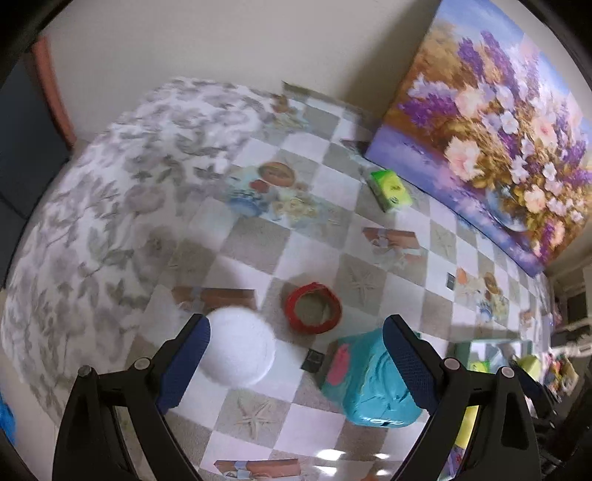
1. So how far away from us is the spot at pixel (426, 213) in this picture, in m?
About 0.326 meters.
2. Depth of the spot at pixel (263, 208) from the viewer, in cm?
About 27.2 centimeters.
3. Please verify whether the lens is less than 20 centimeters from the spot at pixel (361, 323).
No.
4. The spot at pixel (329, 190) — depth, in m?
About 0.301 meters.
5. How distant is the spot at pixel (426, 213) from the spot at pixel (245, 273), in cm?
About 29.8 centimeters.
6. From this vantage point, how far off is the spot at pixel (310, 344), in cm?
About 22.6 centimeters.
